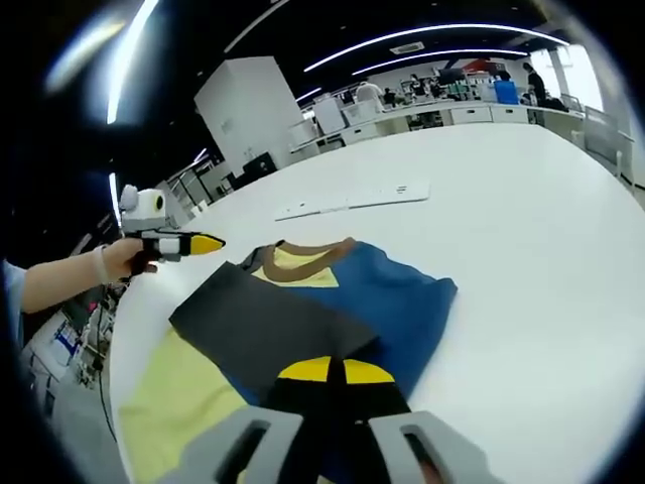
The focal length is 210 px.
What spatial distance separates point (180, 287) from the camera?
1.264 ft

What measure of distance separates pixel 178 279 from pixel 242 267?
290mm

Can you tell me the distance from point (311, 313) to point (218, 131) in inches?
139.61

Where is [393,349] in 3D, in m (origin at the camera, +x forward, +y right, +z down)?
(0.121, 0.038, 0.057)

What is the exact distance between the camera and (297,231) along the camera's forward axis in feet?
1.094

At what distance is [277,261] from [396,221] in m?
0.159

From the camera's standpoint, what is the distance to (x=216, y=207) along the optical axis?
117.0 cm

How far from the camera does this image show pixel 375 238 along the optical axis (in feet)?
0.775

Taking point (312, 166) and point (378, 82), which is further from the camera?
point (378, 82)

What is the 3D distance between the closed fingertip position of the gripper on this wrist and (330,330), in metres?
0.024

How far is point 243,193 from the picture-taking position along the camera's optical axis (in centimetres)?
102.9

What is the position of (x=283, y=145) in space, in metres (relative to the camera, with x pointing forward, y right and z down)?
(2.575, -0.681, -1.546)

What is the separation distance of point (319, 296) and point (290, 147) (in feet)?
9.330

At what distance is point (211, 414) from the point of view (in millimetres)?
123

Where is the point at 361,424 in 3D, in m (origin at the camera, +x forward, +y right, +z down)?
(0.054, 0.009, 0.055)

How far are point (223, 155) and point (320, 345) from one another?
11.786 ft

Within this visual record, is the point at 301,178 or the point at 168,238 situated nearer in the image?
the point at 168,238

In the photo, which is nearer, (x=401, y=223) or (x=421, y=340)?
(x=421, y=340)

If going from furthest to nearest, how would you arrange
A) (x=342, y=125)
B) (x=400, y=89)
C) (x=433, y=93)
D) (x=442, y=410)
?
1. (x=400, y=89)
2. (x=433, y=93)
3. (x=342, y=125)
4. (x=442, y=410)

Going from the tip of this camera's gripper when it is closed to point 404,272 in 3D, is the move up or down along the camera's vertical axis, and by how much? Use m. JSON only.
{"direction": "up", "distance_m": 0.043}

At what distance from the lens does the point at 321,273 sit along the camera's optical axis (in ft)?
0.708

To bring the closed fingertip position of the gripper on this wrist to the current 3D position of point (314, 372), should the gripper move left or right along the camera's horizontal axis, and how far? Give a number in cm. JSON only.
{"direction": "left", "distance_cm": 2.0}

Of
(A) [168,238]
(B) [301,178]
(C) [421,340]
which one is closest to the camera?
(C) [421,340]

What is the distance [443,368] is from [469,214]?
17.3cm

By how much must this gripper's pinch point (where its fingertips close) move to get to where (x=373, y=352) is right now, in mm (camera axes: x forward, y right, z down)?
(-4, 14, 4)

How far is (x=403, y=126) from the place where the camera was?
3.469 m

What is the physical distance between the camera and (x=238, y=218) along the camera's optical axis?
60.4 cm
